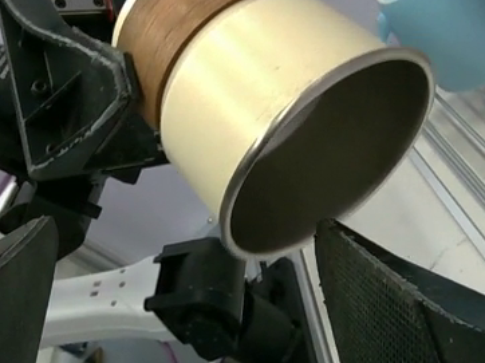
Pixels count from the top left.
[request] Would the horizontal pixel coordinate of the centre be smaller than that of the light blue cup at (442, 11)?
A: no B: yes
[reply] B
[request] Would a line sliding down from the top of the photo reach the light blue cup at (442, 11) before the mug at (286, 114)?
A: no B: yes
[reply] B
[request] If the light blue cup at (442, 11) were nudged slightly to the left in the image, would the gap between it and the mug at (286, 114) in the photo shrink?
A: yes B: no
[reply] A
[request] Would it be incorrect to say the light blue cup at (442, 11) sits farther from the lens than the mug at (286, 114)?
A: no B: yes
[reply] A
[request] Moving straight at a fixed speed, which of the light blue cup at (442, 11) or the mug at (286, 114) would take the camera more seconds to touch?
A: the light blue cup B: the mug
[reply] A
